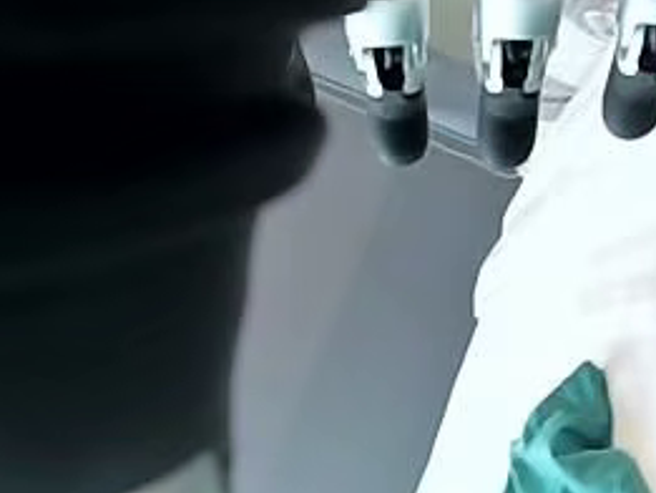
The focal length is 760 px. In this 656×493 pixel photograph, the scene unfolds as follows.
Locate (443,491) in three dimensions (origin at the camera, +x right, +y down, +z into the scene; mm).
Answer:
(140, 296, 897)

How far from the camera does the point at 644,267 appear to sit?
1.834 feet

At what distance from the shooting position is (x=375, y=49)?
163 millimetres

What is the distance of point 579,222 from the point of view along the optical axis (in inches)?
30.25

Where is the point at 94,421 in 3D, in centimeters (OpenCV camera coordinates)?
(-2.1, 1.6, 7.0)

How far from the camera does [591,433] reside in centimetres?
53.5

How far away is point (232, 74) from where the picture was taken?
64mm

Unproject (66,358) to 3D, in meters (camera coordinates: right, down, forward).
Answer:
(-0.022, 0.010, 0.067)

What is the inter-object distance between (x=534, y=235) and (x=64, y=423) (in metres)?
0.899

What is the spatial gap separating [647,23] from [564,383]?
48.7 cm

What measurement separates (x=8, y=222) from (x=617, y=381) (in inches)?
21.62

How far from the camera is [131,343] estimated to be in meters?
0.068

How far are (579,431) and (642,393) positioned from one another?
65mm

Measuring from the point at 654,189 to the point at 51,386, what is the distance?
0.603 meters

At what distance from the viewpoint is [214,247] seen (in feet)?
0.225

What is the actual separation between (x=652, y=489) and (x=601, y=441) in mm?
90

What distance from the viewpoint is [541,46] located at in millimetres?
168

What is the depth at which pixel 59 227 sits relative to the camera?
0.061 metres
